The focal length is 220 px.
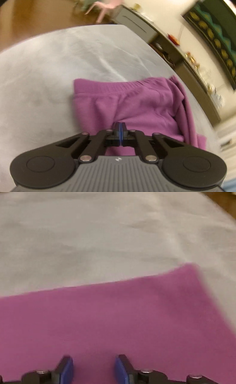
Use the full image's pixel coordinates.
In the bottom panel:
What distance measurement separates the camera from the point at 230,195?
1454 mm

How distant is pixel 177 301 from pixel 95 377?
0.099 m

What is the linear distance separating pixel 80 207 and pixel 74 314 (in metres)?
0.215

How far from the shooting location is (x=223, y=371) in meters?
0.142

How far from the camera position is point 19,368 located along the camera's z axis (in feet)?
0.515

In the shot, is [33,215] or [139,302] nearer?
[139,302]

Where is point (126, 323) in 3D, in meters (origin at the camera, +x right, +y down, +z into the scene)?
(0.006, 0.027, 0.171)

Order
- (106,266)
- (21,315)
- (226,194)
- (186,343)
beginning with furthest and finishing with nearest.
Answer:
1. (226,194)
2. (106,266)
3. (21,315)
4. (186,343)

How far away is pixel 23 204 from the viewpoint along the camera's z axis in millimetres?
378

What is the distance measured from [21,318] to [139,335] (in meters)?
0.115

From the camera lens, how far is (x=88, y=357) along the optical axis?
0.506ft

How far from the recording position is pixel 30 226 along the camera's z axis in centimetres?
31.8

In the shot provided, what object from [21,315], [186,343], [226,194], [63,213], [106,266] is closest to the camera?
[186,343]

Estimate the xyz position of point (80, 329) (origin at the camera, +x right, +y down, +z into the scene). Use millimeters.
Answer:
(-31, 35, 184)

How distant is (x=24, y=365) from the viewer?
16.3 centimetres

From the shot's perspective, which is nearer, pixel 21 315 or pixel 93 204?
pixel 21 315

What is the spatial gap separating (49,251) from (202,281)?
0.186 meters

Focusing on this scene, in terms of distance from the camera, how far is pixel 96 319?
0.185 meters

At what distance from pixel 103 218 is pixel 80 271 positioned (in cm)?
11.4

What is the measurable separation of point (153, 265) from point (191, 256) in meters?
0.054

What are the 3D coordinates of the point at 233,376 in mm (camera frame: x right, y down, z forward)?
(87, 61, 141)

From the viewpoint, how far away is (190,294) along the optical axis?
218mm

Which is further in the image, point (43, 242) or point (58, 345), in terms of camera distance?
point (43, 242)
